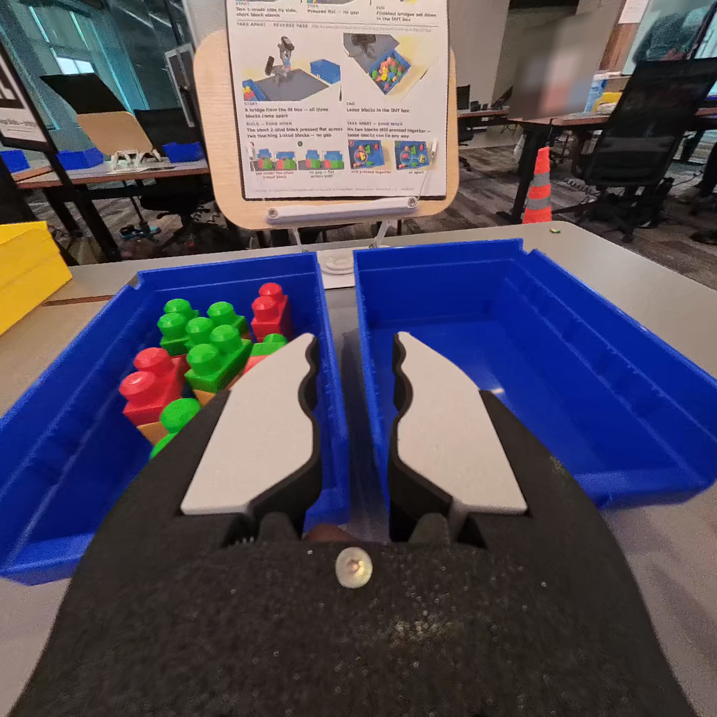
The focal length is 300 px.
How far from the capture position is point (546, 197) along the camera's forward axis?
1658 millimetres

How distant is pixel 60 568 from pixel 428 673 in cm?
24.5

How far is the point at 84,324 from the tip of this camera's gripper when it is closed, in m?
0.533

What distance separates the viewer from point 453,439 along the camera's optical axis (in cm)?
7.6

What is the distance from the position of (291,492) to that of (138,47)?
7.285 meters

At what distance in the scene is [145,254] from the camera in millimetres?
2512

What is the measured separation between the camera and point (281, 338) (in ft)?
1.011

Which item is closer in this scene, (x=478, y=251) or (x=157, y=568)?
(x=157, y=568)

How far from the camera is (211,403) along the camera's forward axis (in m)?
0.087

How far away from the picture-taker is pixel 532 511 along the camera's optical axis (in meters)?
0.061

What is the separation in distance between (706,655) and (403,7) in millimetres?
675

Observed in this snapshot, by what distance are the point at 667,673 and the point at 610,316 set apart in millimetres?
278

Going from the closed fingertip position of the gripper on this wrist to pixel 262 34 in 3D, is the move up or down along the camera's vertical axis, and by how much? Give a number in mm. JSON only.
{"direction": "up", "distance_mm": 398}

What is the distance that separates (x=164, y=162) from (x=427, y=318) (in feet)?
8.682

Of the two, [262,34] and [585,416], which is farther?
[262,34]

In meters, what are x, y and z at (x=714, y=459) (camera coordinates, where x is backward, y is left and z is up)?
(-0.181, -0.214, -0.061)

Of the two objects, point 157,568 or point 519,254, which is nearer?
point 157,568

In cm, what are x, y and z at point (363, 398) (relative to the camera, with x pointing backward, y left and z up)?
(-32.3, -0.5, -4.3)

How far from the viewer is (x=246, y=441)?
0.076 meters

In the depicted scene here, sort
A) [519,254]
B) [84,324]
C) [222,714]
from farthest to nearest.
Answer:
[84,324], [519,254], [222,714]

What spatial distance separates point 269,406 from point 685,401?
266mm

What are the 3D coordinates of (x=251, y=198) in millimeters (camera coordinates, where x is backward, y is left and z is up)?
(-410, 146, 218)

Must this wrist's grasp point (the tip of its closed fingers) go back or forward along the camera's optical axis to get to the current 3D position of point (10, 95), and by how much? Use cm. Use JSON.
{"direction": "forward", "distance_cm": 61.4}

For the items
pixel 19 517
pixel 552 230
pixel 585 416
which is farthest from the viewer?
pixel 552 230

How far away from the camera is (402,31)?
0.393m

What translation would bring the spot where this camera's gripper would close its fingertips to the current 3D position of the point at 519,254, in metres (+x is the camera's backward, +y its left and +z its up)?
(-0.226, -0.199, 0.118)

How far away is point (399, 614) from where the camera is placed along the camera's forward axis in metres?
0.044
